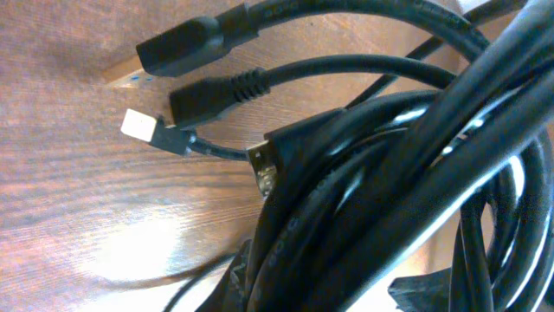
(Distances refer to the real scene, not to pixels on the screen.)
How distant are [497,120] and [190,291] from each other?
0.22m

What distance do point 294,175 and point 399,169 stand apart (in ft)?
0.08

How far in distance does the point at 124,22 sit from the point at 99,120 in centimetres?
5.7

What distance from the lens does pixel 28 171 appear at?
0.440ft

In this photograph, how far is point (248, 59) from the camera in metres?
0.23

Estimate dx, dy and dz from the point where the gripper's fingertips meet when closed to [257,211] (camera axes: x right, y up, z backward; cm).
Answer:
(-1.7, -1.5, -15.8)

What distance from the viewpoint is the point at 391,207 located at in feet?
0.21

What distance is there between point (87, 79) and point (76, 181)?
5.5 centimetres

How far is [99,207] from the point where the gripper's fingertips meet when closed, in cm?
11.9

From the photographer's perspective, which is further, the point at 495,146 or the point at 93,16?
the point at 93,16

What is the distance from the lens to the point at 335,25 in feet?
1.02

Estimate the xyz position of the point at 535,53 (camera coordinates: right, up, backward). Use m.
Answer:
(0.057, 0.023, -0.061)

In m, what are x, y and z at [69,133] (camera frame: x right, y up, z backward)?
(-0.108, 0.012, -0.145)

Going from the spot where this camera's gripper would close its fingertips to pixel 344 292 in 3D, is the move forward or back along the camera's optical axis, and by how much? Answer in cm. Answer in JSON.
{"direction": "back", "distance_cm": 3.4}

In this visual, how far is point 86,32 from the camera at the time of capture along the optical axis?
14.5cm

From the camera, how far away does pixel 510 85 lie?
0.06 meters

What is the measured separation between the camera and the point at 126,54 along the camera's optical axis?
16.0 centimetres

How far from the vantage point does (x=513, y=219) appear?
0.10m

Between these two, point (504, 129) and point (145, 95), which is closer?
point (504, 129)

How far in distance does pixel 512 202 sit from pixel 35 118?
0.20m

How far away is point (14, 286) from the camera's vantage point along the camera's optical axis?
5.34 inches

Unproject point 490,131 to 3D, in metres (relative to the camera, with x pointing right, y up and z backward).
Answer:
(0.047, 0.006, -0.061)

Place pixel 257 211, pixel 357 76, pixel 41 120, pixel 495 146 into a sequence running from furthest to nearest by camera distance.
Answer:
pixel 357 76 > pixel 257 211 > pixel 41 120 > pixel 495 146

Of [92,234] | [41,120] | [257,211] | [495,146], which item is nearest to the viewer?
[495,146]

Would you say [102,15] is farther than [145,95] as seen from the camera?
No

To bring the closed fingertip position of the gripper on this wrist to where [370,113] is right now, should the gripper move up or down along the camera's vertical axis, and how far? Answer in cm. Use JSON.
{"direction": "up", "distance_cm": 4.5}
